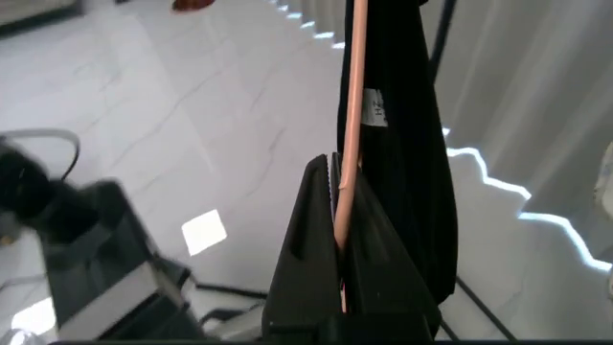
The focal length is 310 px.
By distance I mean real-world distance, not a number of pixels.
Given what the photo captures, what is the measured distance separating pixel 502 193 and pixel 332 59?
46.21 inches

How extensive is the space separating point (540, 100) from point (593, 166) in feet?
0.900

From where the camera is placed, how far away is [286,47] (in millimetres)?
2015

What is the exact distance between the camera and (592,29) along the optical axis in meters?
0.840

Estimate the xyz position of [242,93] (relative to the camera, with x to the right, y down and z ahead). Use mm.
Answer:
(-361, -475, 1798)

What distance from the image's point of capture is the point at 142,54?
225.8cm

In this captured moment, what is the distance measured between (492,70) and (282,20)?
157.5 centimetres

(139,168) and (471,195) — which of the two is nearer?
(471,195)

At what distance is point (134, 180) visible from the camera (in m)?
1.481

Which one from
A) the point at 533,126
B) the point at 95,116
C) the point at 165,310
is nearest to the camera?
the point at 165,310

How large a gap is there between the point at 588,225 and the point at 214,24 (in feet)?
8.343

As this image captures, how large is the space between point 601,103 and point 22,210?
1373 millimetres

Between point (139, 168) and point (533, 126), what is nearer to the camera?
point (533, 126)

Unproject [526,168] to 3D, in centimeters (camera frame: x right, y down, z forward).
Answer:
(89.0, -2.7, 121.8)

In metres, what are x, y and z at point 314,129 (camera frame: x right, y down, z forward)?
(0.051, -0.225, 1.550)

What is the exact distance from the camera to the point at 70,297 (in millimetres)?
427

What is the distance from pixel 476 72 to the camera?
4.051 ft

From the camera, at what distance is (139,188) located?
57.02 inches

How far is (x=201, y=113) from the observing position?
1.737m

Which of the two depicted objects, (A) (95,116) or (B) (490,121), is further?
(A) (95,116)

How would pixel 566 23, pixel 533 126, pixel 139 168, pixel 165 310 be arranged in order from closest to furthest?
1. pixel 165 310
2. pixel 566 23
3. pixel 533 126
4. pixel 139 168

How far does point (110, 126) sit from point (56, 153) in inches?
12.18

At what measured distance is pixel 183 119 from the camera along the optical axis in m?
1.727
